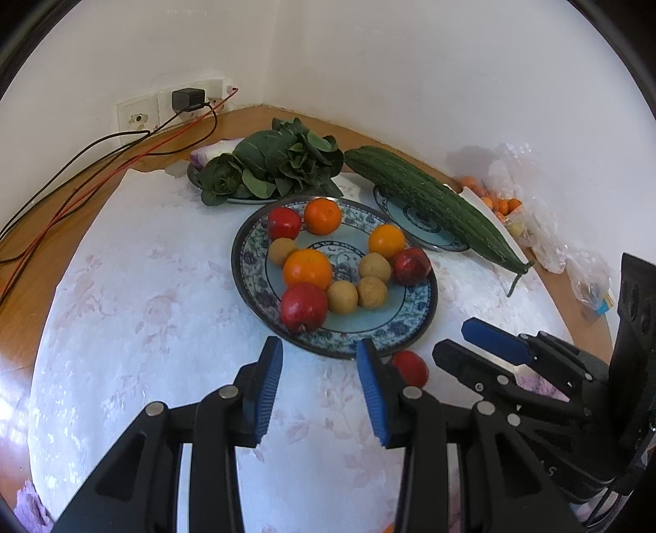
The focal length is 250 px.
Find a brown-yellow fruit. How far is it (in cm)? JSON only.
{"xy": [374, 265], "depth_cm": 19.3}
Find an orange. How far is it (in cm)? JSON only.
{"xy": [308, 265], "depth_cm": 17.0}
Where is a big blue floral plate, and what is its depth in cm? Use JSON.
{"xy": [399, 322], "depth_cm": 18.6}
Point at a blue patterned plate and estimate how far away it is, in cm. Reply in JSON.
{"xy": [424, 230], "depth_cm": 28.7}
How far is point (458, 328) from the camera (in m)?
0.20
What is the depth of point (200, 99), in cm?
34.3
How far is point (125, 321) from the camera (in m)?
0.14
